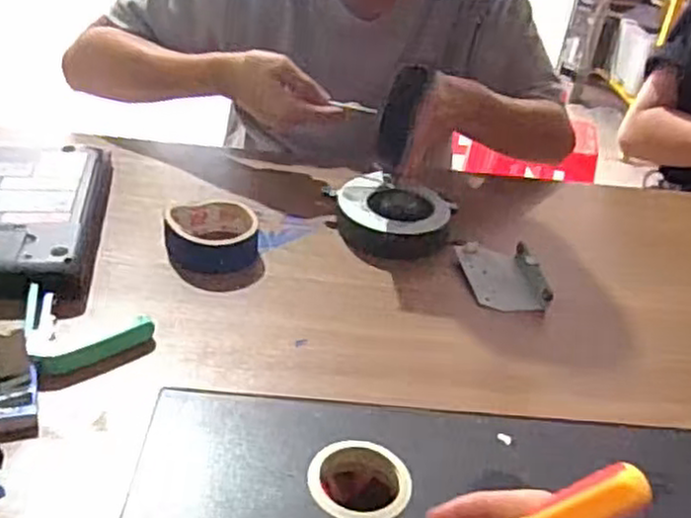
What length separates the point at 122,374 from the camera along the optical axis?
555 millimetres

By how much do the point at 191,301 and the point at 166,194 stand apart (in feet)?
0.593

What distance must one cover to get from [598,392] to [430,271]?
0.195m

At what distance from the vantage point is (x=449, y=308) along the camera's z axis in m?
0.680

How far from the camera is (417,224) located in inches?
29.36

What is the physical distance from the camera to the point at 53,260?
61.8 cm

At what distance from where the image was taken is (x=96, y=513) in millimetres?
456

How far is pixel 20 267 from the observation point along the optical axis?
23.76 inches

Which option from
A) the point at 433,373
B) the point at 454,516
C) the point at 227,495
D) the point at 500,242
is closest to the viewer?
the point at 454,516

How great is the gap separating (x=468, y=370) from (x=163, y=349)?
0.255 m

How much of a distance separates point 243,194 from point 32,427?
0.382m

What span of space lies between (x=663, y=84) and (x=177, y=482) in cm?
93.8

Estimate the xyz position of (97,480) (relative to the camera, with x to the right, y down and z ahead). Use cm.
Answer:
(-16.1, 14.4, 47.8)

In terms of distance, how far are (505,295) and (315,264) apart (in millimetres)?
184

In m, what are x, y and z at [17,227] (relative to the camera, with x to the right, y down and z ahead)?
(-0.292, -0.028, 0.655)

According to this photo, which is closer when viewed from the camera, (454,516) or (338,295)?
(454,516)

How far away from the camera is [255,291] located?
665 millimetres

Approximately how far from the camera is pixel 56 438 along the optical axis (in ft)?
1.651

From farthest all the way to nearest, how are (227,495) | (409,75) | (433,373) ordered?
(409,75), (433,373), (227,495)

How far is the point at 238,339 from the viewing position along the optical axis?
60.7 cm

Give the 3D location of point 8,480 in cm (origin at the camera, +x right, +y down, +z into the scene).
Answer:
(-21.5, 14.1, 47.0)

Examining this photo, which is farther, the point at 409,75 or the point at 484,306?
the point at 409,75

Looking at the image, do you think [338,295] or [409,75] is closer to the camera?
[338,295]
